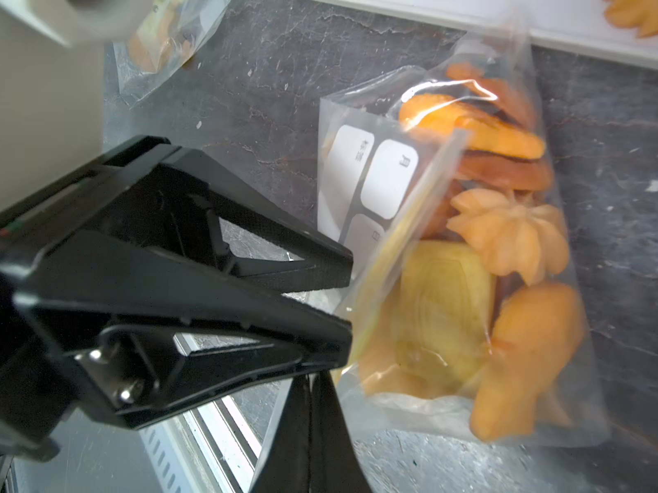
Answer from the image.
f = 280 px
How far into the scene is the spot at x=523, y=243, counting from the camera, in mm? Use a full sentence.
The distance from the camera to the spot at x=523, y=243 is 111 mm.
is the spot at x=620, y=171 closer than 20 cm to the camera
Yes
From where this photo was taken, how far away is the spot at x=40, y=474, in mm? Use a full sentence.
The range from the camera to the spot at x=40, y=474 is 396 mm.
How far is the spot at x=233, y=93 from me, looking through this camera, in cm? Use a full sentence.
The range from the camera to the spot at x=233, y=93 is 23.8 cm.
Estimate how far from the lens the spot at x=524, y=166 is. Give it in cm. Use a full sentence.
The camera sees the spot at x=524, y=166 at a depth of 11.8 cm.
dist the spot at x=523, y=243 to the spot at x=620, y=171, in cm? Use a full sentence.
The vector from the spot at x=523, y=243 to the spot at x=620, y=171 has a length of 5.3 cm.
